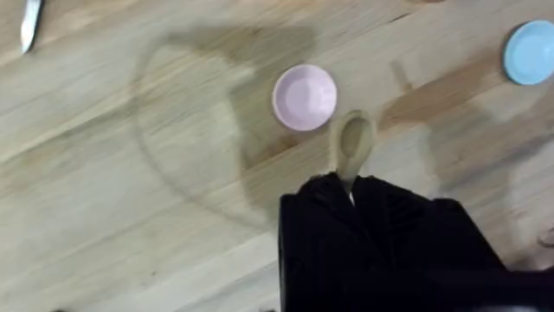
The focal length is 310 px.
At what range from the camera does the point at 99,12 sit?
13.78 inches

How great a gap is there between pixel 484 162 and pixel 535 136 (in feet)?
0.264

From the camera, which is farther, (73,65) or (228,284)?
(228,284)

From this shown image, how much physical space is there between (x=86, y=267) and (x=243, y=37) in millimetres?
357

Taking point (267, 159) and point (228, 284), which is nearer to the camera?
point (267, 159)

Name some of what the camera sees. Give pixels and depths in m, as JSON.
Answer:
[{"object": "pink plate", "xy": [305, 98], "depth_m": 0.392}]

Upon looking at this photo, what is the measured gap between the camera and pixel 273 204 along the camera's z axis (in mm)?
424

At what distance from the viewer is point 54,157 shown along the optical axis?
379 millimetres

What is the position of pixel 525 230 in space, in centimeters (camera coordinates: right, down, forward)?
(38.2, 10.9, 47.9)

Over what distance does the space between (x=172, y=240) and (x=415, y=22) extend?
416 millimetres

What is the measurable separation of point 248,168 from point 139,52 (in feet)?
0.616

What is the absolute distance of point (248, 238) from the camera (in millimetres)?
431

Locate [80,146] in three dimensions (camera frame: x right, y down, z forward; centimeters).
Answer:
(-23.3, -1.6, 38.0)

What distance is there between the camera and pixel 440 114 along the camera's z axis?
1.382 ft

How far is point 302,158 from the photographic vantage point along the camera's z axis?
414 mm

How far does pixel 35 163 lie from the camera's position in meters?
0.378

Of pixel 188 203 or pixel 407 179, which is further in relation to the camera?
pixel 407 179

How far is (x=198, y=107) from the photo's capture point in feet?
1.263
